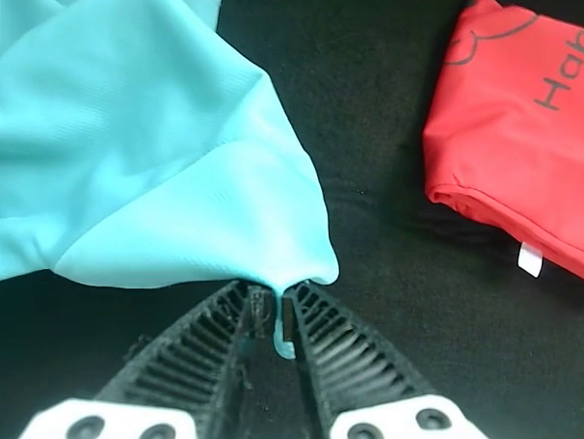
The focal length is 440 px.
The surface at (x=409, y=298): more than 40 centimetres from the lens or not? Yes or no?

No

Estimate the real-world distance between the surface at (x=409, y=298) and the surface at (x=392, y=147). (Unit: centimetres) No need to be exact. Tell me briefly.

It comes to 9 centimetres.

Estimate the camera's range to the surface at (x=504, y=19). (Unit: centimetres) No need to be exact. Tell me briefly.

Roughly 25 centimetres from the viewpoint.

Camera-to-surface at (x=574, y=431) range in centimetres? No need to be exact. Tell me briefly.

The depth is 26 centimetres.

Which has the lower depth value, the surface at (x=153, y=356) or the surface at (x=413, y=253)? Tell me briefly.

The surface at (x=153, y=356) sits closer.

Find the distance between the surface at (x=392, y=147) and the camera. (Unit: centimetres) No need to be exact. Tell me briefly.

The surface at (x=392, y=147) sits about 26 centimetres away.

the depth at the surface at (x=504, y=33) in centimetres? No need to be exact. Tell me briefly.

The camera is 25 centimetres from the surface at (x=504, y=33).

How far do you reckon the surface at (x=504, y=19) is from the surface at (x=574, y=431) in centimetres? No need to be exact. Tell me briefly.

25 centimetres

